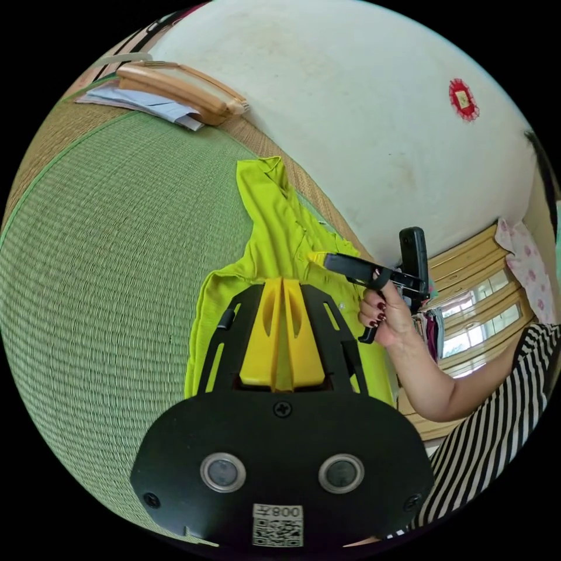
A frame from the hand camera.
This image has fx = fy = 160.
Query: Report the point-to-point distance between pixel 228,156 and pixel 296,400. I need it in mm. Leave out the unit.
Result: 385
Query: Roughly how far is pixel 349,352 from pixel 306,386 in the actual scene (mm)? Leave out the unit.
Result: 27
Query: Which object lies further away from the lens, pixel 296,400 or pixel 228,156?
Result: pixel 228,156
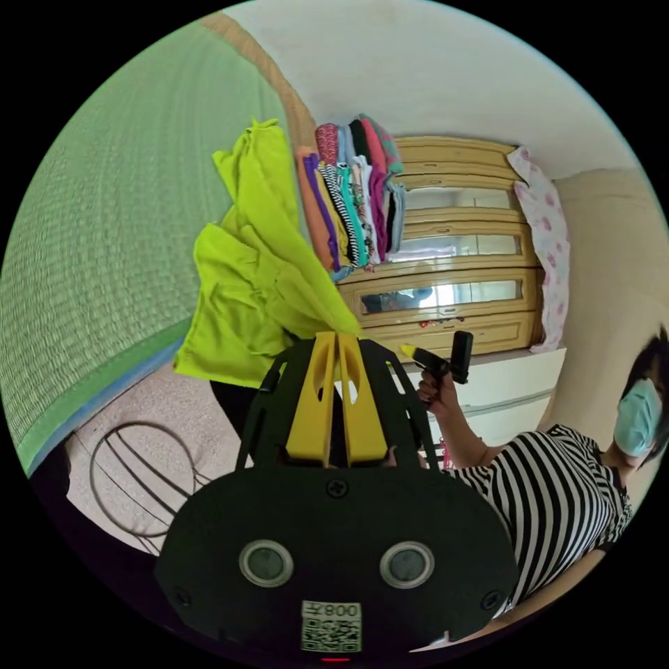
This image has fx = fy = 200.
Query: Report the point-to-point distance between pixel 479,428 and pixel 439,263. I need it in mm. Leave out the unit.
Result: 1866
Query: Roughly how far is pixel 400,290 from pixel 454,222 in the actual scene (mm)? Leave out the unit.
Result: 708
